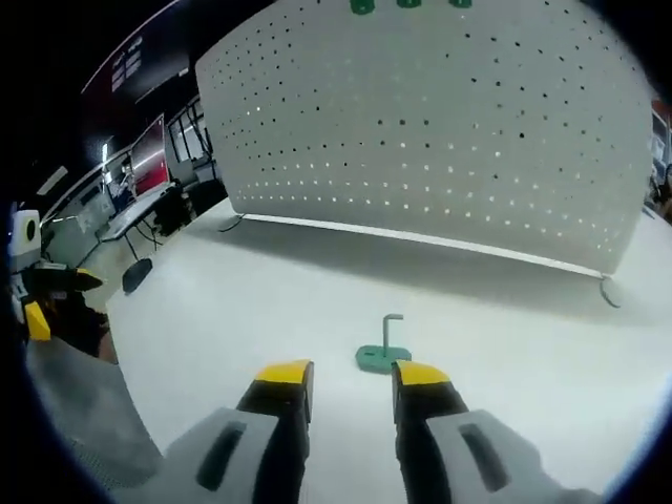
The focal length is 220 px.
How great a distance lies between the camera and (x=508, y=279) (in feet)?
0.679

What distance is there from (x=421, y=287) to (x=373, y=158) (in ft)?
0.513

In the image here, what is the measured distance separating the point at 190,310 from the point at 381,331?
0.248 meters

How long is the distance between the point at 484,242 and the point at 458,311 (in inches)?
4.22

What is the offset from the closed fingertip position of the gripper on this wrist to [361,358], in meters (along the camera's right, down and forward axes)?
(-0.001, 0.027, 0.041)

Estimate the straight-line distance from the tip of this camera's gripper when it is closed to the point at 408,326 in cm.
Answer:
7.5

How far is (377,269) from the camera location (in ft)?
0.836

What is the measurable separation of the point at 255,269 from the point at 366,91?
10.40 inches

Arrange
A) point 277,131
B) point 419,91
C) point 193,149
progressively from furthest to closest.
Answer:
point 193,149
point 277,131
point 419,91

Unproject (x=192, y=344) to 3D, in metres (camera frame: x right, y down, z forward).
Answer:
(-0.179, 0.099, 0.193)

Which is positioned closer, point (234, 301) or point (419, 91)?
point (419, 91)

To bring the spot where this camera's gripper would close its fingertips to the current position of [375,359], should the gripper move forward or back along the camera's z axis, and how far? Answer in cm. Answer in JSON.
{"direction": "forward", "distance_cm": 3.8}

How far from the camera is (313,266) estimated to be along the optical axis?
0.906 feet

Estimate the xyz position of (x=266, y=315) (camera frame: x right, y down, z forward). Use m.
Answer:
(-0.089, 0.062, 0.221)

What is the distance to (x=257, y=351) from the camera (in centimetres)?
18.6

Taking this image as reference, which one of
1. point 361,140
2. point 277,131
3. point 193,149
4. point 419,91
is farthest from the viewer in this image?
point 193,149

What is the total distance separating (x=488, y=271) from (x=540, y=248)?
84mm

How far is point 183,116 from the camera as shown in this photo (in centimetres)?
364.5

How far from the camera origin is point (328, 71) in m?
0.188

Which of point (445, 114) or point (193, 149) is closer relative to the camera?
point (445, 114)

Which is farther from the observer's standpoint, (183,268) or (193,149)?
(193,149)

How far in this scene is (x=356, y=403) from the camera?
140 mm

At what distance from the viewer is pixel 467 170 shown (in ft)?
0.656

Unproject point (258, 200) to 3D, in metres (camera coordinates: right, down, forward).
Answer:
(-0.168, -0.107, 0.378)

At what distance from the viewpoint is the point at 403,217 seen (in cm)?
27.5

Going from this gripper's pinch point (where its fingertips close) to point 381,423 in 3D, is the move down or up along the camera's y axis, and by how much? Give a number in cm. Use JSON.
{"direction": "down", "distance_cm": 6.2}

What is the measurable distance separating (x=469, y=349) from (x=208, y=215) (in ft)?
2.058
